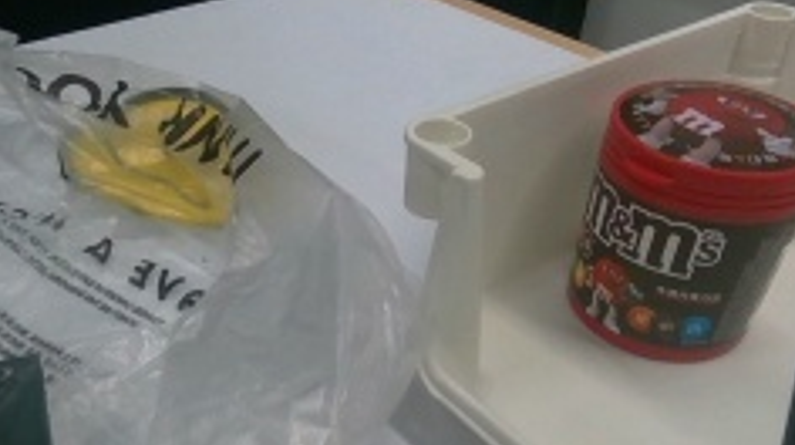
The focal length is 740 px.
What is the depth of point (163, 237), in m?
0.301
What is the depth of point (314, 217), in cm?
22.4
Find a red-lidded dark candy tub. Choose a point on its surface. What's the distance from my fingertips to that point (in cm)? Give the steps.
Where the fingertips would meet: at (406, 379), depth ≈ 11.2 cm
Red-lidded dark candy tub: at (692, 220), depth ≈ 21.4 cm
Ahead = object depth - fingertip depth = 21.4 - 11.2 = 10.2 cm
Right of the fingertips ≈ 9.2 cm
Down from the fingertips ≈ -4.0 cm
Straight-line distance = √(ahead² + right² + down²) = √(10.2² + 9.2² + (-4.0)²) = 14.3 cm
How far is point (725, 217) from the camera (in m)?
0.211
